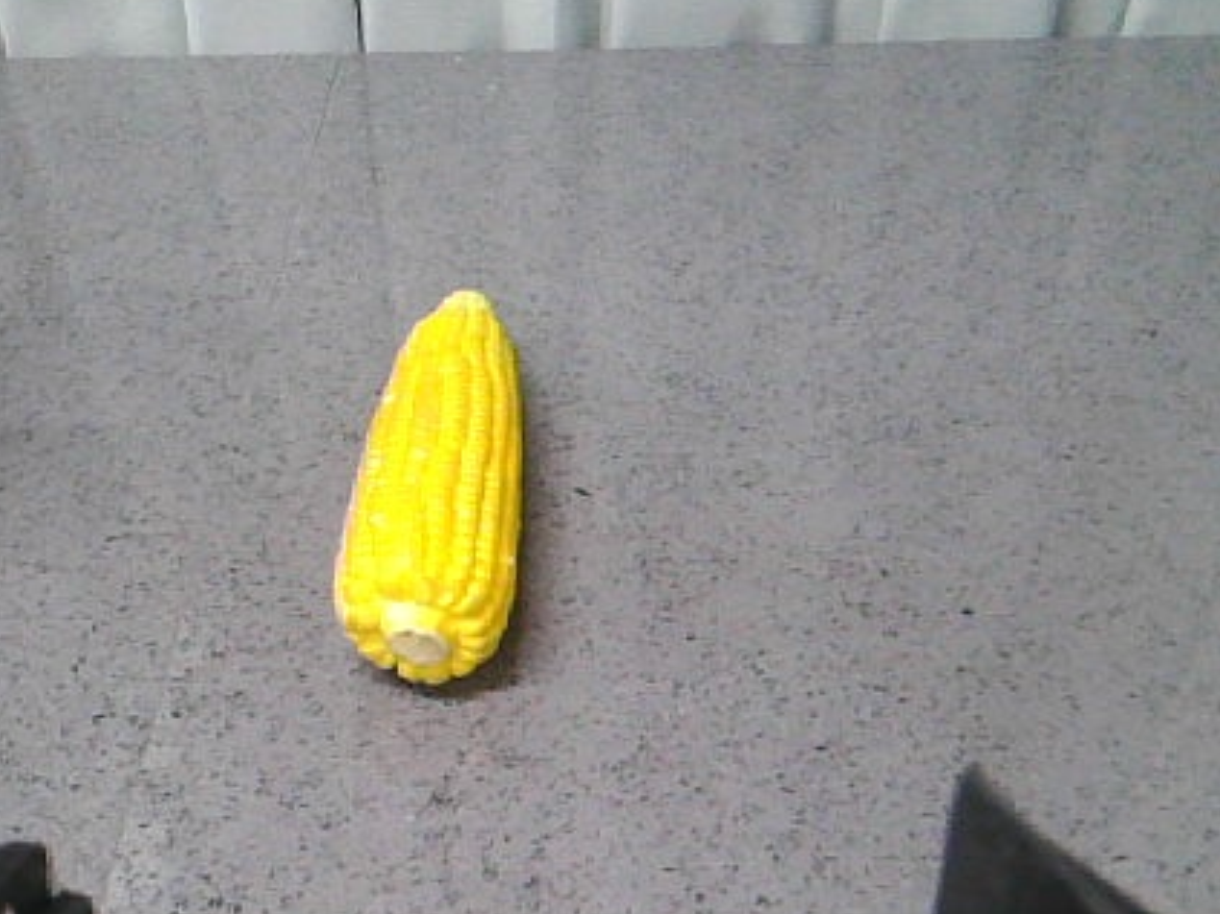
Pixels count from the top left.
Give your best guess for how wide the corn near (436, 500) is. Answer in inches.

2.0 in

